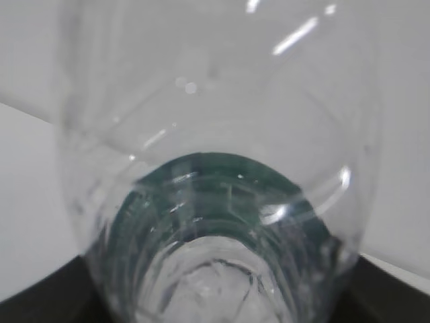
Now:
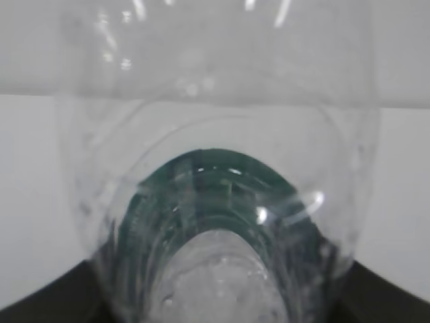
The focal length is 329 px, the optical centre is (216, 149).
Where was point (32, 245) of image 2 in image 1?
hidden
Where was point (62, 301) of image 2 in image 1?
on the gripper
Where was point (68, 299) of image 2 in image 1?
on the gripper
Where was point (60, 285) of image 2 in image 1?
on the gripper
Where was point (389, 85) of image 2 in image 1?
[393, 244]
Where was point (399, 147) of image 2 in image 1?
hidden
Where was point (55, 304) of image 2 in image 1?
on the gripper
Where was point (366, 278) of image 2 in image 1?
on the gripper
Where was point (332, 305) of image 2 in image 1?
on the gripper
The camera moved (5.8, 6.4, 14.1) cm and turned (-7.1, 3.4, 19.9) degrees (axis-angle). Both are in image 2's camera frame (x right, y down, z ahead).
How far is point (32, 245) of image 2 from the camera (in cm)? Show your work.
Same point in image 1: hidden, so can't triangulate
Depth ≈ 21.9 cm
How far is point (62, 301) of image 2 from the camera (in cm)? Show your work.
Same point in image 1: it moves with the camera, so can't triangulate
Depth ≈ 6.5 cm
